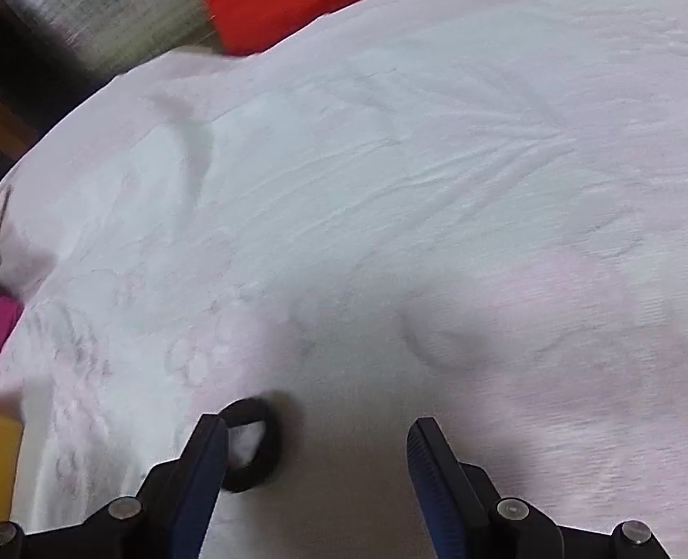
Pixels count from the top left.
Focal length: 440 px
Work out how far pixel (490, 298) is from pixel (454, 24).
[A] 0.19 m
[B] 0.27 m
B

Find the distance between pixel (275, 544) and pixel (449, 415).
[A] 0.14 m
[B] 0.06 m
[C] 0.09 m
C

Depth comparison between pixel (454, 24) and pixel (490, 298): which is farther?
[A] pixel (490, 298)
[B] pixel (454, 24)
B

distance from camera to pixel (275, 544)?
[A] 0.06 m
[B] 0.27 m
[C] 0.16 m
[D] 0.09 m
C

Is pixel (239, 284) nearer to the point the photo was taken from than pixel (291, 97)?
[A] Yes
[B] No
A

How far off is pixel (164, 494) from whoever took this picture?
[A] 0.02 m
[B] 0.08 m
[C] 0.16 m
[D] 0.04 m
B

Where along the depth axis is pixel (449, 415), counting from the camera?
[A] 0.31 m
[B] 0.16 m
B

